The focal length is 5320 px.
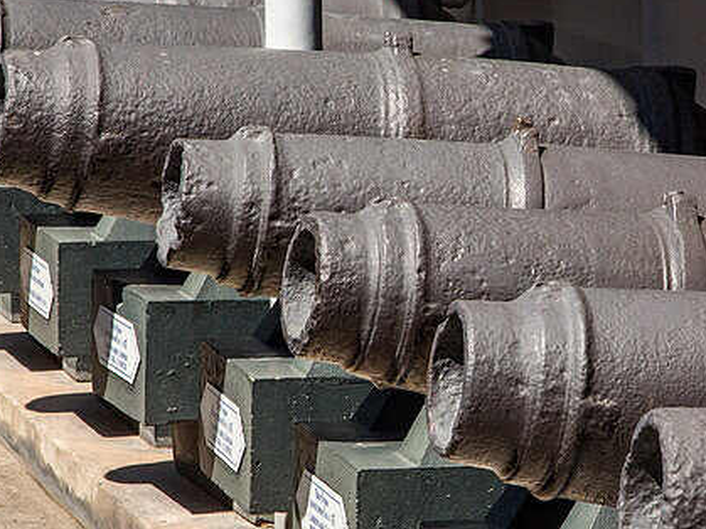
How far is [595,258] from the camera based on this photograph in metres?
8.92

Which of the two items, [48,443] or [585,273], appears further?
[48,443]

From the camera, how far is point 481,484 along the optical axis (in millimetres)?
9652

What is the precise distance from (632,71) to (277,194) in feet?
8.15

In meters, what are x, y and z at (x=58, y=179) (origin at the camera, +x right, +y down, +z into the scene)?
(-0.59, -0.17, 10.70)

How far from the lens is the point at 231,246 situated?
31.6 feet

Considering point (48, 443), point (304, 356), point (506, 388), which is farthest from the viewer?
point (48, 443)

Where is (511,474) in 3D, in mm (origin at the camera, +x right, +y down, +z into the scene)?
(229, 303, 7680)

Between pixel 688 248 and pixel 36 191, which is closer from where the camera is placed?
pixel 688 248

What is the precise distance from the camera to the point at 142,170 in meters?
10.8

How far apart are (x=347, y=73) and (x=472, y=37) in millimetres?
2336

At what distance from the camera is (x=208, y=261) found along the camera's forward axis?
974cm

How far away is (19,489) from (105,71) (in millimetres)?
3316

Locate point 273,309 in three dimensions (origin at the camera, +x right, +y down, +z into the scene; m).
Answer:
(-0.17, 0.10, 11.68)

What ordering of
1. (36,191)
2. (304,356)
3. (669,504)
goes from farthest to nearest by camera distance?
(36,191), (304,356), (669,504)

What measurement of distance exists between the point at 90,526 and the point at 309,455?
3.06 m

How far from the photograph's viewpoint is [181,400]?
12381 mm

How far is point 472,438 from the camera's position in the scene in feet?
24.6

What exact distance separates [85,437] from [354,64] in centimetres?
272

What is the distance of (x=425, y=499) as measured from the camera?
9458mm

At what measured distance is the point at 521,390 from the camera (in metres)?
7.45

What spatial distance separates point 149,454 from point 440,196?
3676 millimetres

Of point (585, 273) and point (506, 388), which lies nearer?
point (506, 388)
